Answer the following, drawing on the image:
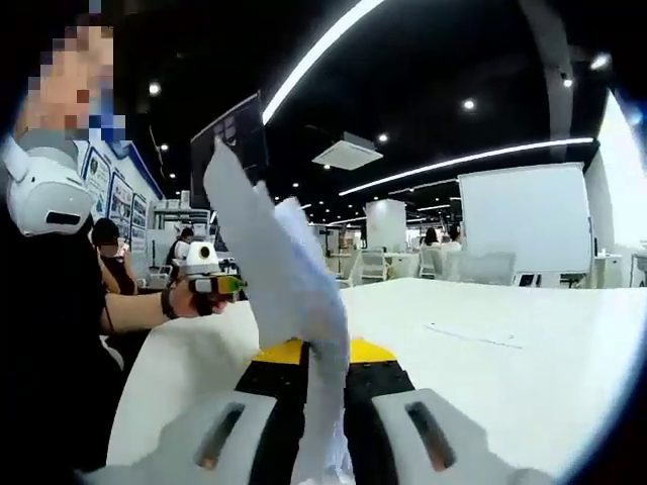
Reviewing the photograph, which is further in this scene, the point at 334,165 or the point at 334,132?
the point at 334,165

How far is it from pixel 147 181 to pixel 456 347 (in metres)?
4.692

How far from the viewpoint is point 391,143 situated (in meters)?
3.512

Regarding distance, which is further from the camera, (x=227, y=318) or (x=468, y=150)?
(x=468, y=150)

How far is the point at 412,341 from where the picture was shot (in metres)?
0.362

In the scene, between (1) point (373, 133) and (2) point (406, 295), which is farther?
(1) point (373, 133)

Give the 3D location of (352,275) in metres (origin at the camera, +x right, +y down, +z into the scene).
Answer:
(0.351, 0.372, 2.617)

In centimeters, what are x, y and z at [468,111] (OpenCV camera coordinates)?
(217.5, -201.9, 216.5)

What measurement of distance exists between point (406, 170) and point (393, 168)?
309 mm

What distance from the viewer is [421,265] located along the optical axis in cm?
342.5

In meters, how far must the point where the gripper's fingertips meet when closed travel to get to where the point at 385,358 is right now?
0.042

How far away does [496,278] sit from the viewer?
2.529 ft

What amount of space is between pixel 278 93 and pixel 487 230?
7.393 ft

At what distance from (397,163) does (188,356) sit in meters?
4.795

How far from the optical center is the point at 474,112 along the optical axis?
84.12 inches

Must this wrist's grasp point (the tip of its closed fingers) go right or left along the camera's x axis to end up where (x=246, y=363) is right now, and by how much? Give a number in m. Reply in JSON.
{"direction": "left", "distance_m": 0.139}

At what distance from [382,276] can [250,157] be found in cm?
301.2

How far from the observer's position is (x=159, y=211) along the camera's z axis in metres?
3.616

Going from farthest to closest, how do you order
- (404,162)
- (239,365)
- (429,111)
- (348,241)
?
(348,241) > (404,162) > (429,111) > (239,365)

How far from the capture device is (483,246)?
96.4cm

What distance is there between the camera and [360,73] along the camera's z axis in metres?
1.898

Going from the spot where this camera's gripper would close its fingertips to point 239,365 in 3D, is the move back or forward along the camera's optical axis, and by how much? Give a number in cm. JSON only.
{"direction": "forward", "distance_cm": 15.6}

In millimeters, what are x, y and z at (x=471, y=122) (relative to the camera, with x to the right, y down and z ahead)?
(2402, -2002, 2404)

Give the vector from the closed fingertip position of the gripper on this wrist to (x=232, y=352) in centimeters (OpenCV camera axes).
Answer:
(-17.9, 13.9, 19.8)

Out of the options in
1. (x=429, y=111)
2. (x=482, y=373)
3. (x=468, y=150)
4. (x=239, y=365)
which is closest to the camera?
(x=482, y=373)

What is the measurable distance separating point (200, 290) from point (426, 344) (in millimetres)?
419

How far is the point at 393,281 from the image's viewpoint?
1.054m
